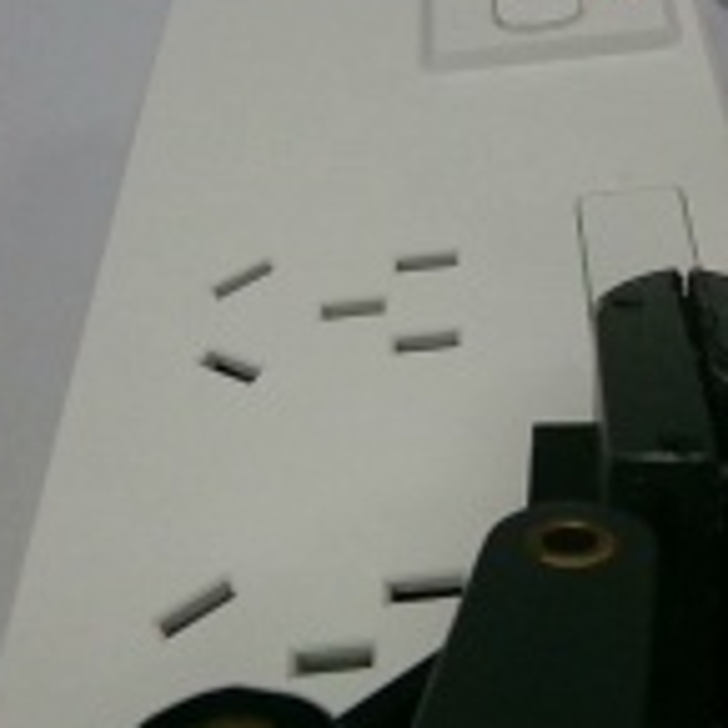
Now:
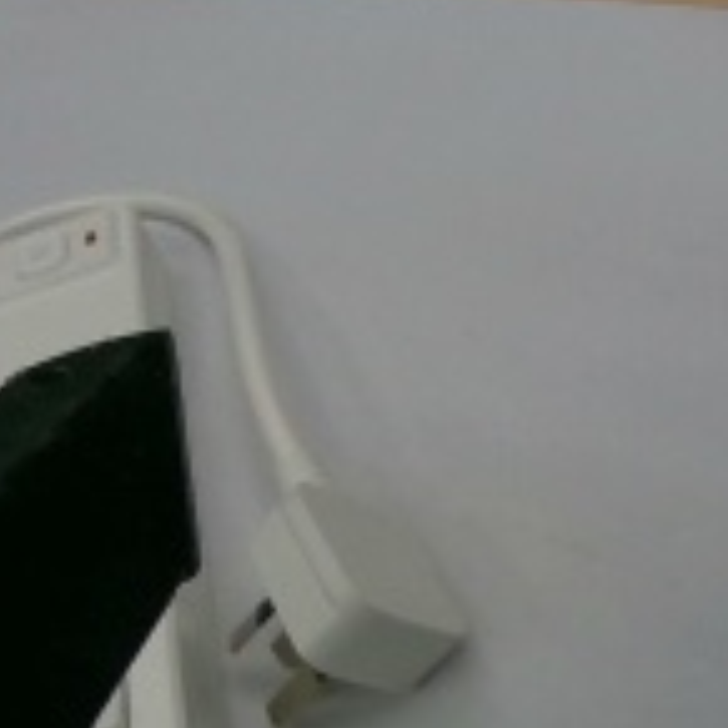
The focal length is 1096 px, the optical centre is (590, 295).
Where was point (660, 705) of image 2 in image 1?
out of view
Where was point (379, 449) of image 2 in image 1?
out of view
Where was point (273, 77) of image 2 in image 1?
out of view
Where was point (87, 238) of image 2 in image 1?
out of view
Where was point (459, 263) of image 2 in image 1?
out of view
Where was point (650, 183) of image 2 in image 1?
out of view
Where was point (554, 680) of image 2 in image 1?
out of view
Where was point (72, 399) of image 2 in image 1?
on the gripper
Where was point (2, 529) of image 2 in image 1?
on the gripper
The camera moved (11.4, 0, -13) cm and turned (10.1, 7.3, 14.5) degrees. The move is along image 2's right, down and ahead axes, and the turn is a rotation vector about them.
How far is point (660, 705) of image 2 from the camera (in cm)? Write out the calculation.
In image 1: out of view, so can't triangulate
Depth by eye ≈ 20.3 cm
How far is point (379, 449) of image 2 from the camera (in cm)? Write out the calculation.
In image 1: out of view, so can't triangulate
Depth by eye ≈ 26.3 cm
